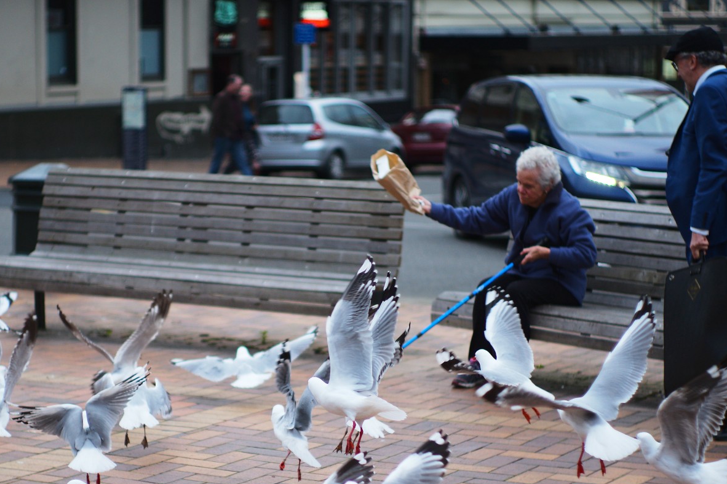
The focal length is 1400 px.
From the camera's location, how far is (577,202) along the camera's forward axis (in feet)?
25.6

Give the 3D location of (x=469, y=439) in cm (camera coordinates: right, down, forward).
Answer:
(52, 97, 686)

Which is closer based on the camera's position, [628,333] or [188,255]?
[628,333]

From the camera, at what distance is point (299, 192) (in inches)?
356

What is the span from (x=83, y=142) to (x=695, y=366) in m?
26.2

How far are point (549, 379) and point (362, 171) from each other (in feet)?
64.0

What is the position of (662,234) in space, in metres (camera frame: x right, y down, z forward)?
(1.68, -0.04, 7.90)

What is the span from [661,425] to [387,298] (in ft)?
5.52

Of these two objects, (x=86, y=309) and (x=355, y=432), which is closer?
(x=355, y=432)

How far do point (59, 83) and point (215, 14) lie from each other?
5.24 meters

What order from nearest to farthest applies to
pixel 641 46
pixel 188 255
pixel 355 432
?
pixel 355 432 → pixel 188 255 → pixel 641 46

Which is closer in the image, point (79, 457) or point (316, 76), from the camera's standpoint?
point (79, 457)

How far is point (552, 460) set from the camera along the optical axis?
21.3ft

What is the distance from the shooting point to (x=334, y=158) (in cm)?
2611

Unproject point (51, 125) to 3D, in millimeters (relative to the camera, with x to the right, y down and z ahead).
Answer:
(-6800, -2539, 30323)

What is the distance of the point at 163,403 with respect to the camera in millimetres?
6613

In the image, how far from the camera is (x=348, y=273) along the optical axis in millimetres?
8779

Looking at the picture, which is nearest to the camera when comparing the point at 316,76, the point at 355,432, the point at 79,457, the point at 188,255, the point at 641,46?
the point at 79,457

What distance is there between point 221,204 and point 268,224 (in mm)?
392

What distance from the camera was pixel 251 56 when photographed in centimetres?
3568

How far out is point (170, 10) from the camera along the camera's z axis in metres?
33.3

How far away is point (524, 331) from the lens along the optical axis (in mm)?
7887

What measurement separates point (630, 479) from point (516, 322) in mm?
868
